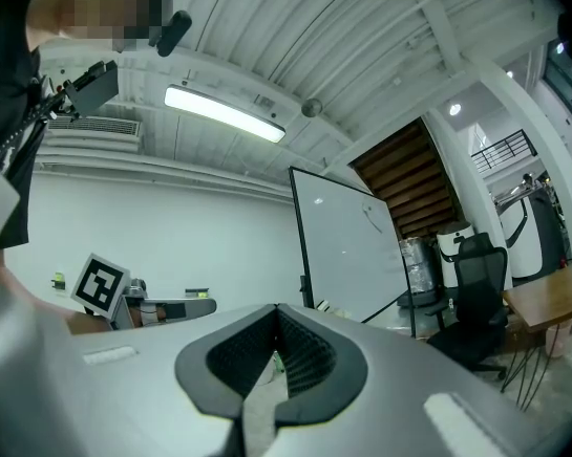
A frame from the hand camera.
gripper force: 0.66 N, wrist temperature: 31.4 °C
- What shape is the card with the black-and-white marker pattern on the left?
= Square
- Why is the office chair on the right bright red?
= The office chair on the right is actually black, not red.
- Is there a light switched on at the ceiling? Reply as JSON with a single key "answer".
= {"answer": "yes"}
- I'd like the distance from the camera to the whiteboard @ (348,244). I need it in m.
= 0.88
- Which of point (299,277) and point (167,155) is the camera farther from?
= point (299,277)
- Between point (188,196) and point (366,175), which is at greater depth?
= point (366,175)
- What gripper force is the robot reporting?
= 0.66 N
